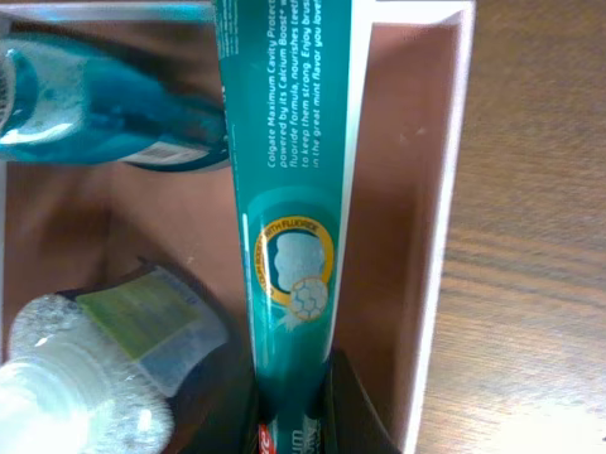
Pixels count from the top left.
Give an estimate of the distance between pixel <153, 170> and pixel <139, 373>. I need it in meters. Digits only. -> 0.129
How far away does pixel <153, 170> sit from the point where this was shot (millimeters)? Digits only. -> 245
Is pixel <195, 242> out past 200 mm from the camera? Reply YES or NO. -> YES.
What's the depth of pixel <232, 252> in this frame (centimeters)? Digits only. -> 24.8
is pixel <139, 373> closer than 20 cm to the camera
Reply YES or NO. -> YES.
